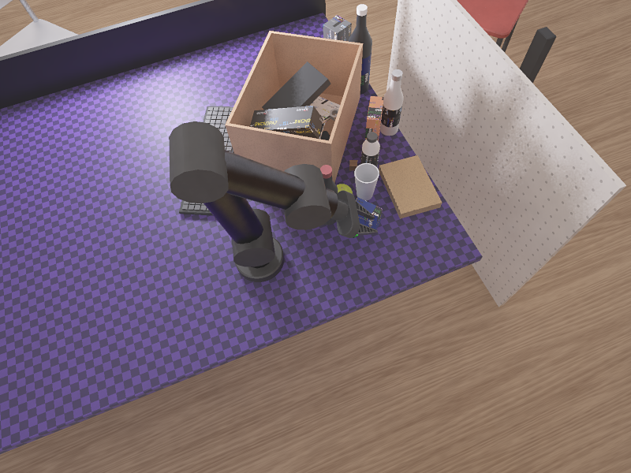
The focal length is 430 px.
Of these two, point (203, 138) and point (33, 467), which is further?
point (33, 467)

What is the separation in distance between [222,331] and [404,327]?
1038 mm

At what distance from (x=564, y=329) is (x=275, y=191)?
5.332 ft

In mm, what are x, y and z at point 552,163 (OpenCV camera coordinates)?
(724, -223, 1313)

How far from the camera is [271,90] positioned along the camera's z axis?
57.76 inches

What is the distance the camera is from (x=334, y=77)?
1442 mm

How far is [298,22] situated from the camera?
1.709 metres

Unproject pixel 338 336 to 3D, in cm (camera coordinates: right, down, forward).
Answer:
(10.4, 44.7, 192.8)

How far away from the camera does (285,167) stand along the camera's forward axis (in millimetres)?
1282

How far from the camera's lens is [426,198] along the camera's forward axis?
1.263 m

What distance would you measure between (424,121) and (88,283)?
1.542 m

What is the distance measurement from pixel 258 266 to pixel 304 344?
89.6 centimetres

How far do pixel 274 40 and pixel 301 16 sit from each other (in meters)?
0.424

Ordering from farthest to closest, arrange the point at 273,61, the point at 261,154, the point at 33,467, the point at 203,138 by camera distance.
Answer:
the point at 33,467
the point at 273,61
the point at 261,154
the point at 203,138

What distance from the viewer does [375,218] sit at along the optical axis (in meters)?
1.193

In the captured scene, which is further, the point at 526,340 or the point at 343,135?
the point at 526,340

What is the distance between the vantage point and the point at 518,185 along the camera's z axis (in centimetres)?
150.8

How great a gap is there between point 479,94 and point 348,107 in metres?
0.560

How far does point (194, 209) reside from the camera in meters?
1.297

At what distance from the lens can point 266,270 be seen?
1172 mm

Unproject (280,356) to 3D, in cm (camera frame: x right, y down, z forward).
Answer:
(-15.5, 53.1, 189.7)

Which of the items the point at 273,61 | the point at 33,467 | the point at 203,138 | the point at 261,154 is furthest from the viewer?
the point at 33,467
